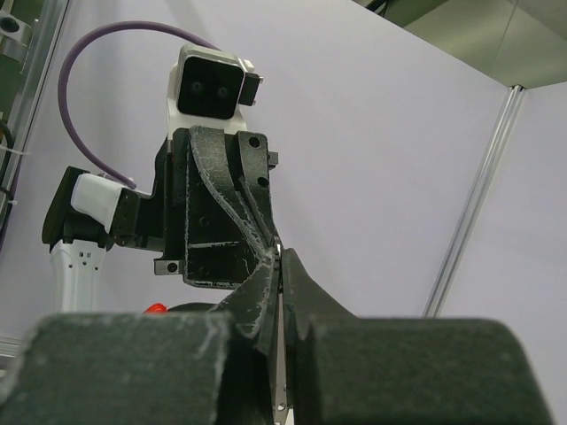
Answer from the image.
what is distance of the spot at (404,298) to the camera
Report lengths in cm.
~91.4 cm
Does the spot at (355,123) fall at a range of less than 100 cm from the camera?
yes
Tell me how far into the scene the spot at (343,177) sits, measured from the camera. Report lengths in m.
~0.812 m
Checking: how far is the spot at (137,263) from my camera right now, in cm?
~72.1 cm
